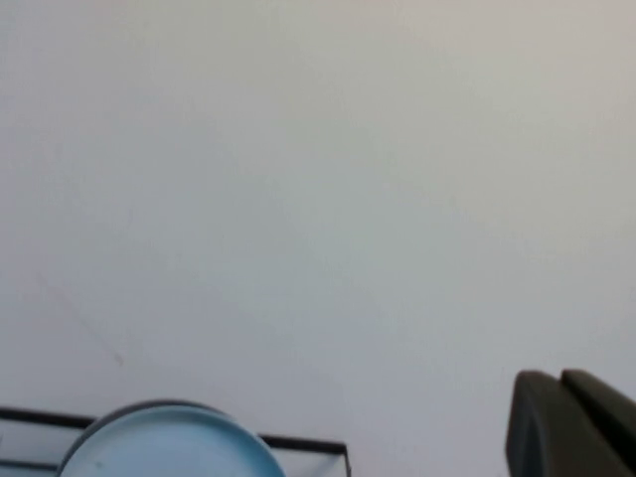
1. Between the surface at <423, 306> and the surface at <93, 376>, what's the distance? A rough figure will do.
321 mm.
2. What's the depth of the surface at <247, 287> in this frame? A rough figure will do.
569 mm.
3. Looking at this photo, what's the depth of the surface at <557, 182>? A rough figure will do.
629 mm.
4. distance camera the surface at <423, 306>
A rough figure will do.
606 mm.
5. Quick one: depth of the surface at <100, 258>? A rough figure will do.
540 mm.
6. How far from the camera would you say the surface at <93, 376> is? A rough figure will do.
546 mm.
